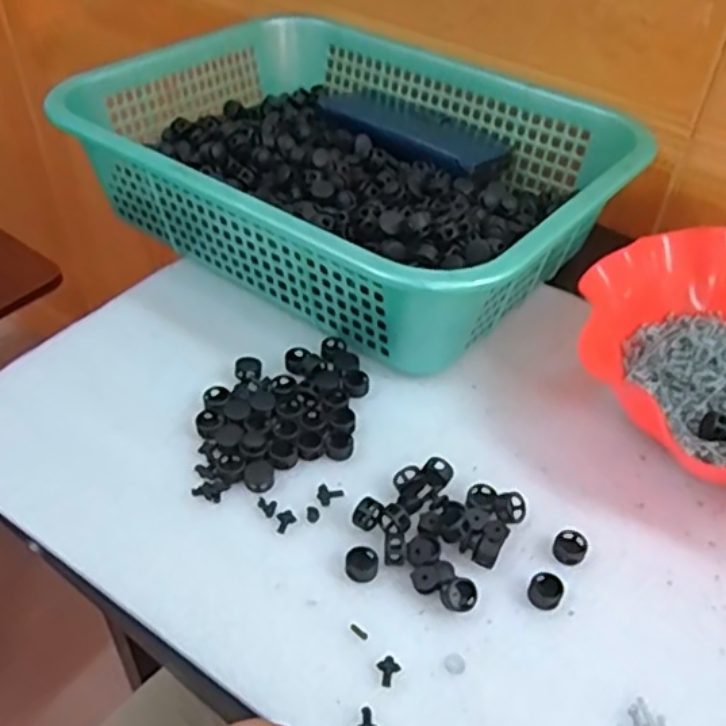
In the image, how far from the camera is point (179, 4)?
1.329 metres

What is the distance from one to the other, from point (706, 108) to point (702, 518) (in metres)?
0.323

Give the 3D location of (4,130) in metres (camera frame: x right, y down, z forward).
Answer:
(-0.628, -0.407, 1.377)

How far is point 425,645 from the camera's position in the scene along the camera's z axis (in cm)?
37.3

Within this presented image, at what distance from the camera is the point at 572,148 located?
0.633 meters

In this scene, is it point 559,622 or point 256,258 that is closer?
point 559,622

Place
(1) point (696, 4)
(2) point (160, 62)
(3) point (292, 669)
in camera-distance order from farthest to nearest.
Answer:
(2) point (160, 62)
(1) point (696, 4)
(3) point (292, 669)

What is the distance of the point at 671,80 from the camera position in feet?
1.929

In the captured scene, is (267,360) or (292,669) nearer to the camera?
(292,669)

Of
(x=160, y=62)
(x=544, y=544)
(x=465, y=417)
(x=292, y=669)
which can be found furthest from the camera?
(x=160, y=62)

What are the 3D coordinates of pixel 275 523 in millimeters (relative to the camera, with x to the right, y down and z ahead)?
(-49, 89, 423)

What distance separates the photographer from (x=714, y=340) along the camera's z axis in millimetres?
518

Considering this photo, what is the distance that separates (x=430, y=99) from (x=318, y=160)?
0.159m

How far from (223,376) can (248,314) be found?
6.0 cm

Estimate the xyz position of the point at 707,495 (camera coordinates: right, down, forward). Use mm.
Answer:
(202, 78, 448)

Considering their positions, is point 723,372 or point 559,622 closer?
point 559,622

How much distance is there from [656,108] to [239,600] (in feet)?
1.577

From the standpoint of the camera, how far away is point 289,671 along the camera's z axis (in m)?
0.360

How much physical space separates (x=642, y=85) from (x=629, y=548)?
370 mm

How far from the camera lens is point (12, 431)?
474mm

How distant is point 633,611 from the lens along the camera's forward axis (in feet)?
1.283

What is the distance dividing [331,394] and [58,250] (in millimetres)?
1152

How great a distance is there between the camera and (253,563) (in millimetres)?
406
